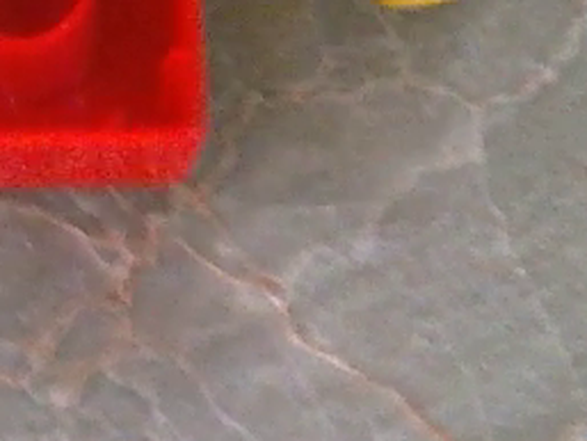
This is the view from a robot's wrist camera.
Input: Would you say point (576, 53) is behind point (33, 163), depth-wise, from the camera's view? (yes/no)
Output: Yes
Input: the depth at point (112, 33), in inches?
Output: Point (112, 33) lies at roughly 3.1 in from the camera.
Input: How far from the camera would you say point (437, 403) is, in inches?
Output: The image puts point (437, 403) at a depth of 4.0 in.
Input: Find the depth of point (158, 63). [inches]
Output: In camera coordinates, point (158, 63) has a depth of 3.1 in.
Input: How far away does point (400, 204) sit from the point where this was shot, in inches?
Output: Judging by eye, point (400, 204) is 4.1 in from the camera.
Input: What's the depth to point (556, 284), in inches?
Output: The distance from the camera to point (556, 284) is 4.2 in.
